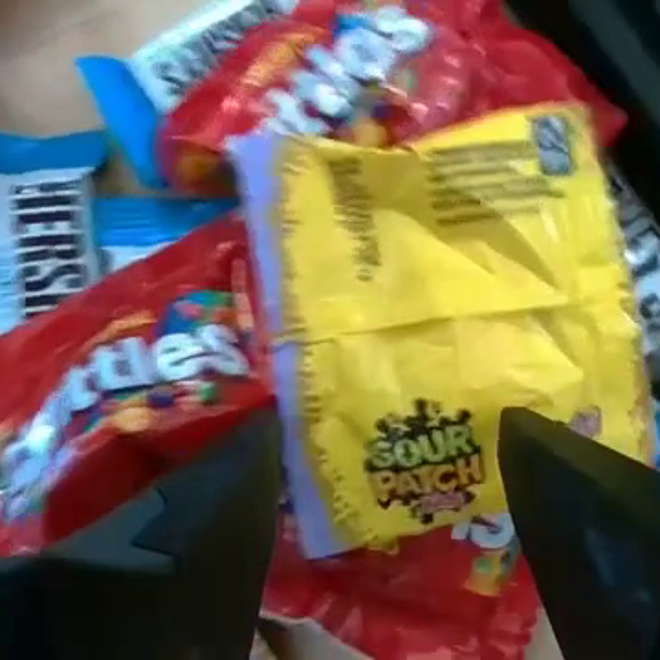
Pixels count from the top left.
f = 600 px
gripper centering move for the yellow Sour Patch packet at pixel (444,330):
Right: 0.009 metres, up: 0.015 metres.
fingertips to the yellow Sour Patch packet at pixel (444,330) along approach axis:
0.013 metres.
